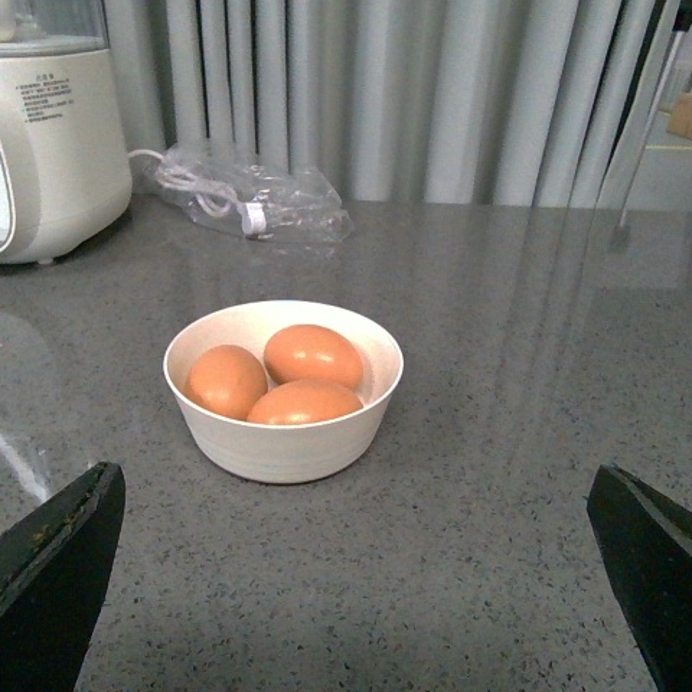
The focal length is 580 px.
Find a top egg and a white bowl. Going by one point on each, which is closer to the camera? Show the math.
Top egg: pixel (304, 352), depth ≈ 30.5 cm
White bowl: pixel (257, 453), depth ≈ 25.2 cm
Compare the depths: 25.2 < 30.5
Closer: white bowl
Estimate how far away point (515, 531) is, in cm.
25.1
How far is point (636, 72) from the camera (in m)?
0.602
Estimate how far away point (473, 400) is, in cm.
33.6
